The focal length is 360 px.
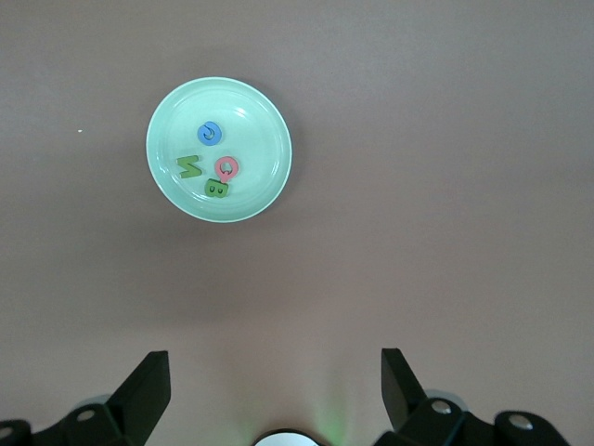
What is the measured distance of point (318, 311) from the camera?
0.609 m

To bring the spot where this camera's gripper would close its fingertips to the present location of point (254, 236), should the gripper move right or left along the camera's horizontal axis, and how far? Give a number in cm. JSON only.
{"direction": "left", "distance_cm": 5.8}

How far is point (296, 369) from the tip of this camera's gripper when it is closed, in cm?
52.4

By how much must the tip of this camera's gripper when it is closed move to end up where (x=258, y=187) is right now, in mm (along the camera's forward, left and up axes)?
(367, 49, 115)

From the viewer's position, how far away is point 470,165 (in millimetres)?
535

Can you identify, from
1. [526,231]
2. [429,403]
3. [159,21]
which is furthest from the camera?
[526,231]

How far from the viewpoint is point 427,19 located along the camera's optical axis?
46.8cm

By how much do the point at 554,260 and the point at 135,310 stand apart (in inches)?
27.69

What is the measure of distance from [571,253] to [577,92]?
25.5cm

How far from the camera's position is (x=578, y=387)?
26.97 inches

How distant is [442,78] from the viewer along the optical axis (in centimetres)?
49.3

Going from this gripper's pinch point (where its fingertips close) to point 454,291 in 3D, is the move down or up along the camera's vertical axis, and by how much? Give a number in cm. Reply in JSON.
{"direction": "down", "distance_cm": 5.3}

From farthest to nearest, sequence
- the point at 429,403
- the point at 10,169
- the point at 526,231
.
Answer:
the point at 526,231
the point at 10,169
the point at 429,403

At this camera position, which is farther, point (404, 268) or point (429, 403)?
point (404, 268)

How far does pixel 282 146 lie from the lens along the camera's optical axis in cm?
50.6

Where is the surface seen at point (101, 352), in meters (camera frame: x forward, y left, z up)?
(0.623, 0.346, -0.224)

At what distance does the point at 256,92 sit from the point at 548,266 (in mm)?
546

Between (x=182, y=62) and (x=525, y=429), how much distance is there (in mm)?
516

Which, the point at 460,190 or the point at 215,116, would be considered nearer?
the point at 215,116

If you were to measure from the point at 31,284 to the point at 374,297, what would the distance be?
562mm

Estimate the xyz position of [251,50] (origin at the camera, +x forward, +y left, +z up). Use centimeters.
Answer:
(47.4, 6.3, 23.0)

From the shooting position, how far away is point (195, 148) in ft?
1.674

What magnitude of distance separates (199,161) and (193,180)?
0.098ft

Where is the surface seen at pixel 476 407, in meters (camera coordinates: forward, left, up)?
(0.693, -0.346, -0.356)

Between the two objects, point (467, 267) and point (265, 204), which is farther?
point (467, 267)

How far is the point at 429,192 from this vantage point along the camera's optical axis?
0.547m

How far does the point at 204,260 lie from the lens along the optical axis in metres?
0.571
